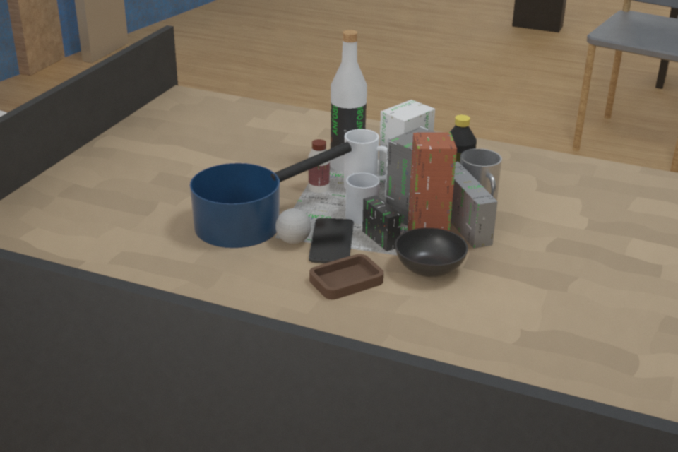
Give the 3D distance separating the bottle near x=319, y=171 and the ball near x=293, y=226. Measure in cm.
23
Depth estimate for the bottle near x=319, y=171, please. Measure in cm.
190
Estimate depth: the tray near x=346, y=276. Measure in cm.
165
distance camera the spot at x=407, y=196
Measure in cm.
178
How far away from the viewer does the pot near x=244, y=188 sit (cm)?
185
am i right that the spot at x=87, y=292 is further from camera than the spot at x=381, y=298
No.
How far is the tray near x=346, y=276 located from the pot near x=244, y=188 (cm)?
33
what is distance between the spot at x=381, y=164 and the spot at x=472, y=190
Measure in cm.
27
